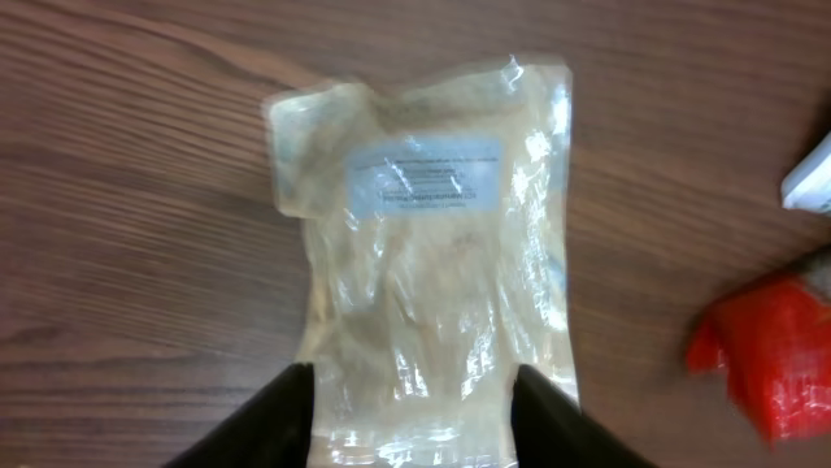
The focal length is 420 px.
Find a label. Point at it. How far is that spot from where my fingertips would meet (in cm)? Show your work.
Where the fingertips would meet: at (410, 386), depth ~ 9.5 cm
Label: at (413, 174), depth ~ 21.2 cm
Forward = object depth - fingertip depth = 21.2 - 9.5 = 11.7 cm
Right of the fingertips ~ 0.1 cm
Down from the fingertips ~ -6.3 cm
Distance = sqrt(forward**2 + right**2 + down**2) = sqrt(11.7**2 + 0.1**2 + (-6.3)**2) = 13.3 cm
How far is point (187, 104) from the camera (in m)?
0.209
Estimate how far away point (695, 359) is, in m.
0.255
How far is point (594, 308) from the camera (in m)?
0.248
